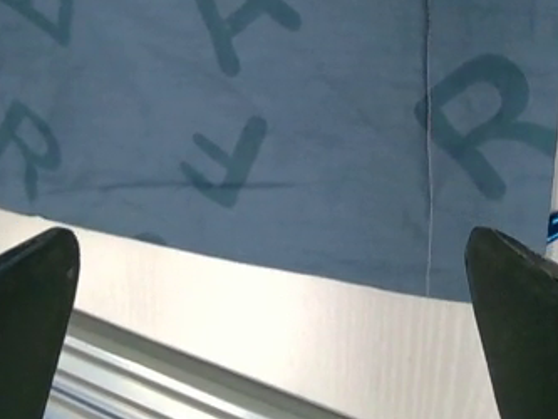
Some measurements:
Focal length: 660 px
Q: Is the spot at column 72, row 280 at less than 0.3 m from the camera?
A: Yes
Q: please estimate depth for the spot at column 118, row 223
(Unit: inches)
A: 15.4 in
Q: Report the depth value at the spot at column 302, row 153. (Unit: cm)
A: 30.4 cm
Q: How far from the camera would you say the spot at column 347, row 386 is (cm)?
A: 37.7 cm
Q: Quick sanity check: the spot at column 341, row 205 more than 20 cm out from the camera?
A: Yes
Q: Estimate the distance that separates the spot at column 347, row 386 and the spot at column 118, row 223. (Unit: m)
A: 0.161 m
